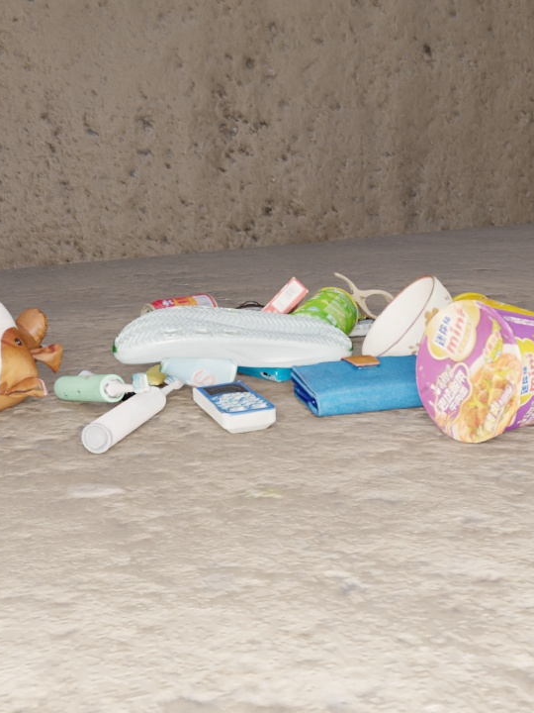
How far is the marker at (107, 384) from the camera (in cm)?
97.0
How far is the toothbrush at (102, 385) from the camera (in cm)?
85.7
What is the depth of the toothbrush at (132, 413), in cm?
84.6
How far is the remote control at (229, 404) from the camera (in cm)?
82.8
